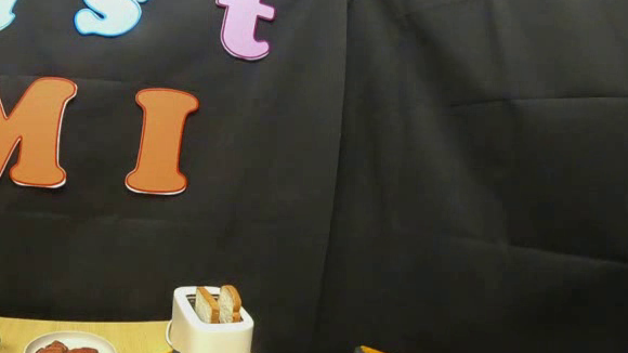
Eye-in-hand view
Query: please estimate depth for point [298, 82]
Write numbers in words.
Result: one hundred one centimetres
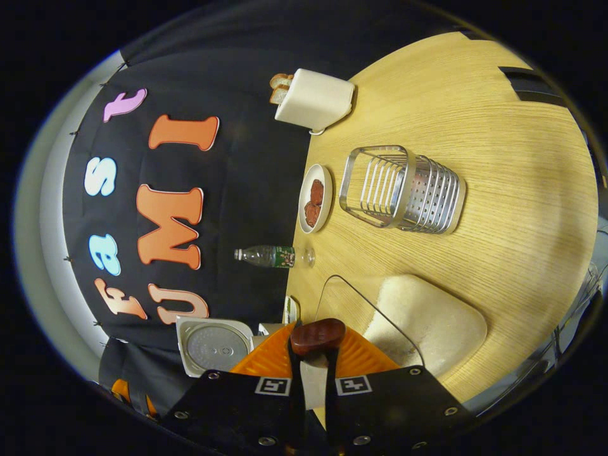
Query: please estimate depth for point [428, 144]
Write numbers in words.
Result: twenty centimetres
